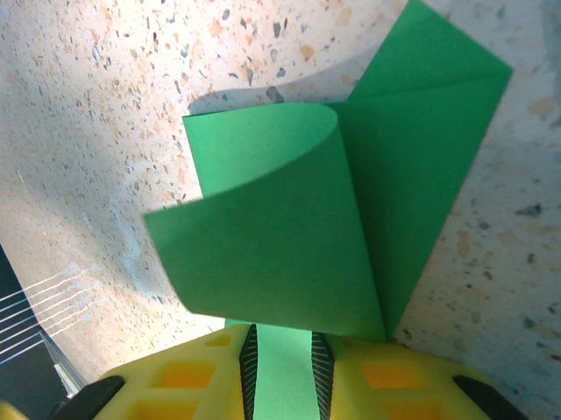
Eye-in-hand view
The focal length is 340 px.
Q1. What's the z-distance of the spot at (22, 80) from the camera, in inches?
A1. It's 7.1 in away.

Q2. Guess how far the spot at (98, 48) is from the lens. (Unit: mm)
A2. Approximately 115 mm.

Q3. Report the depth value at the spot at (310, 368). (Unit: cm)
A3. The spot at (310, 368) sits about 9.6 cm away.

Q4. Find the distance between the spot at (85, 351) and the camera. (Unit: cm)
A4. Around 37.3 cm.

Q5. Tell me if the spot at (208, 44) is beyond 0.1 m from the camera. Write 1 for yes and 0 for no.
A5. 0

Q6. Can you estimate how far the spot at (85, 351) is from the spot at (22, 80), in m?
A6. Approximately 0.305 m.

